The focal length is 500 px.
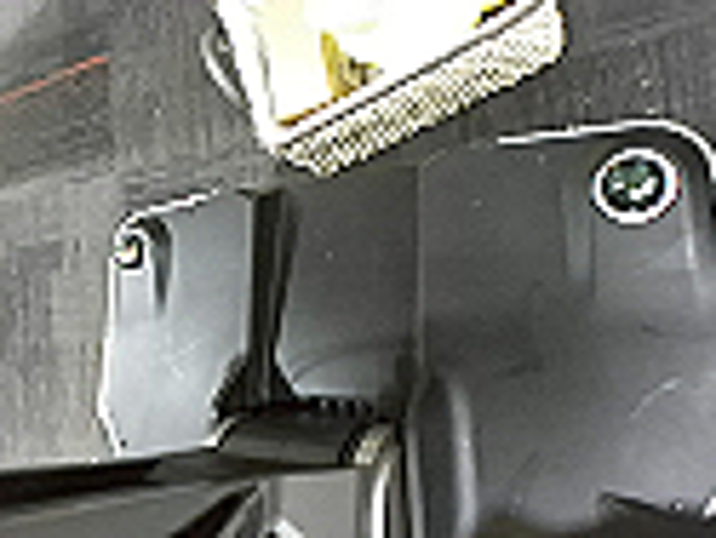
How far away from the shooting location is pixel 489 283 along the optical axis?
426 millimetres

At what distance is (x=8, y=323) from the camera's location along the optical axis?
1.170 metres

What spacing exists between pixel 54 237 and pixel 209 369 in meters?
0.783

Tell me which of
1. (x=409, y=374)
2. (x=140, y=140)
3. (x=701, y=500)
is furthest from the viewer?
(x=140, y=140)

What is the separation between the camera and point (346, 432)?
1.388 ft

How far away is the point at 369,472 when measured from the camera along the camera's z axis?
1.286 ft

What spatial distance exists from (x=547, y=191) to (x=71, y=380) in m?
1.059

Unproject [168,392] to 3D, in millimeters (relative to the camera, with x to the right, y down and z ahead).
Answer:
(-217, 142, 567)

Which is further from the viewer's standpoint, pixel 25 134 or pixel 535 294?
pixel 25 134

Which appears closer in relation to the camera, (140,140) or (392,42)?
(392,42)

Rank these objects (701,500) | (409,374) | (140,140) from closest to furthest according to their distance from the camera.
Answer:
1. (701,500)
2. (409,374)
3. (140,140)

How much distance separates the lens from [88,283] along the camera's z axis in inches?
41.20

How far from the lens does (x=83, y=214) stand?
106.1 centimetres

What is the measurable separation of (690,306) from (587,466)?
140 mm

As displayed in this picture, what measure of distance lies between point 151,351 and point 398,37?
458 millimetres

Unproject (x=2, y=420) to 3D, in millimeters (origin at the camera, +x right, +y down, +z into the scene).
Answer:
(-862, 369, 1176)

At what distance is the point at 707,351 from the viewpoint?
357 millimetres

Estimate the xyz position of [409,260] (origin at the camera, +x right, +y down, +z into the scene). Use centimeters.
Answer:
(5.1, -0.8, 49.9)

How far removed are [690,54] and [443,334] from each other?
475mm

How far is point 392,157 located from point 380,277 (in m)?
0.311

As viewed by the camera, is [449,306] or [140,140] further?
[140,140]

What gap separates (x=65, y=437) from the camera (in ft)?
3.510

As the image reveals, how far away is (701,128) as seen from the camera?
597 millimetres
